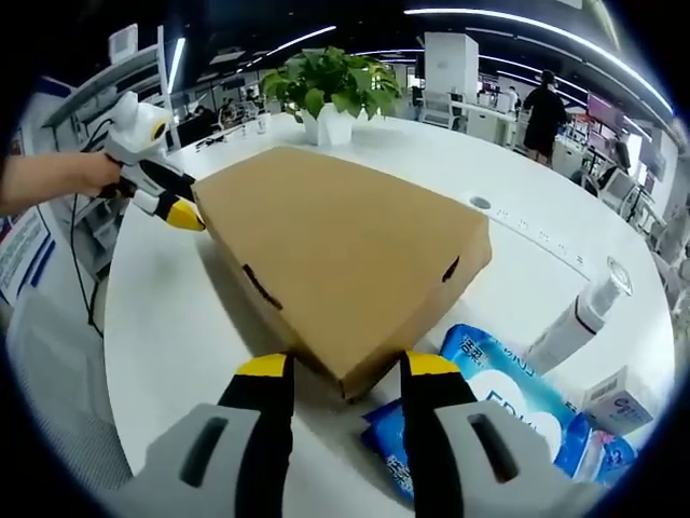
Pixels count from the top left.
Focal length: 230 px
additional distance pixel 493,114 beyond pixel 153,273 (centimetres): 169.1
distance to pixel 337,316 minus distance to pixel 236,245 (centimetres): -4.0
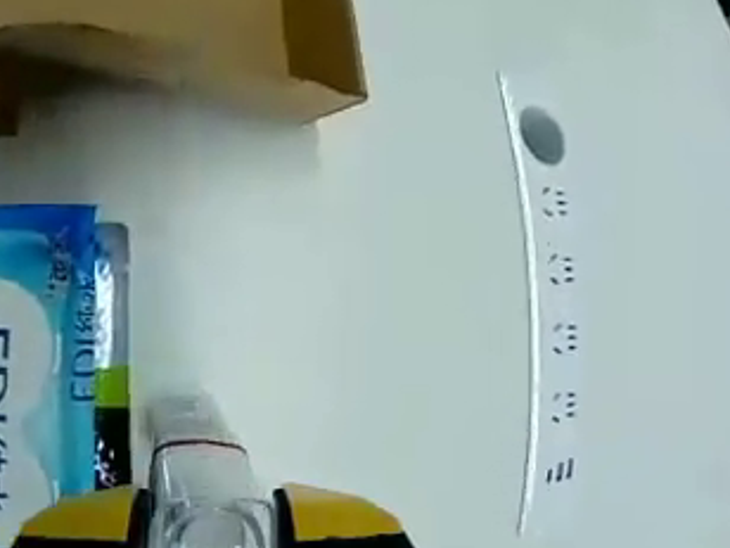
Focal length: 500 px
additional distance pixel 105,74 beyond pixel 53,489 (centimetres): 5.8
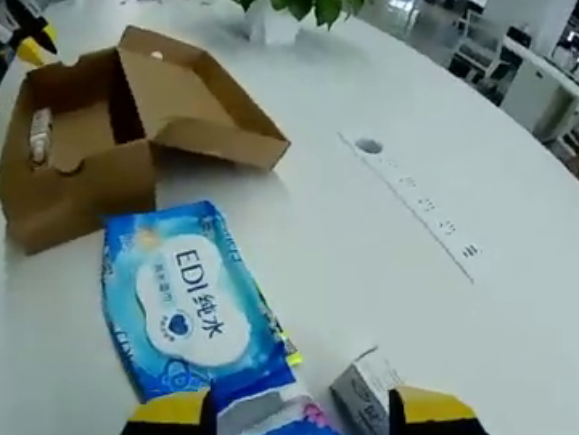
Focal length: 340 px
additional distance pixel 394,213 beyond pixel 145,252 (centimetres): 14.0
